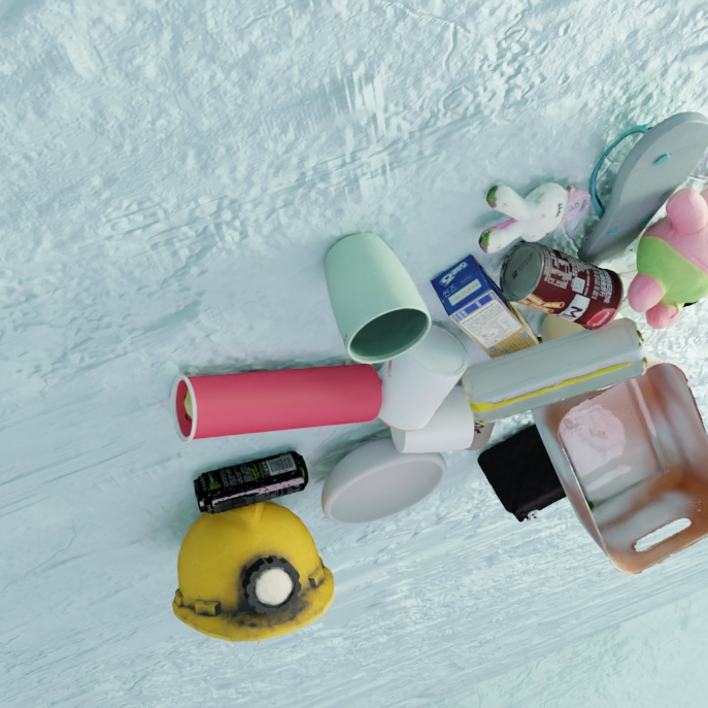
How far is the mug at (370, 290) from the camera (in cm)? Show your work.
Opposite edges: (347, 235), (396, 356)
Real span across the view ~ 12.6 cm
Span in pixels = sqrt((396 - 347)**2 + (356 - 235)**2) = 131 px
Focal length ~ 950 px
Distance = focal length * real span / span in pixels = 950 * 12.6 / 131 = 91.4 cm
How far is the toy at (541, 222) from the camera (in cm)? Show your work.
Opposite edges: (479, 236), (591, 206)
Real span across the view ~ 11.6 cm
Span in pixels = sqrt((591 - 479)**2 + (236 - 206)**2) = 116 px
Distance = focal length * real span / span in pixels = 950 * 11.6 / 116 = 95.0 cm
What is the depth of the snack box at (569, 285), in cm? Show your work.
Opposite edges: (502, 263), (617, 308)
Real span across the view ~ 13.4 cm
Span in pixels = sqrt((617 - 502)**2 + (308 - 263)**2) = 123 px
Distance = focal length * real span / span in pixels = 950 * 13.4 / 123 = 103.5 cm
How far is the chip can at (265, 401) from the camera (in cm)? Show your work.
Opposite edges: (173, 408), (382, 388)
Real span across the view ~ 22.8 cm
Span in pixels = sqrt((382 - 173)**2 + (408 - 388)**2) = 210 px
Distance = focal length * real span / span in pixels = 950 * 22.8 / 210 = 103.1 cm
